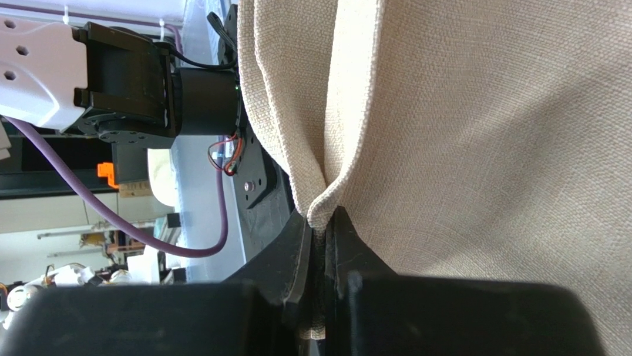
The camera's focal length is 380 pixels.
So how far is the point at column 110, row 1 from the point at column 384, row 192?
1. 53.8 inches
2. 25.3 inches
3. 114.5 inches
2
Is the point at column 214, row 164 or the point at column 587, row 22 the nearer one?
1. the point at column 587, row 22
2. the point at column 214, row 164
1
Farther one, the point at column 41, row 295 or the point at column 35, row 252?
1. the point at column 41, row 295
2. the point at column 35, row 252
2
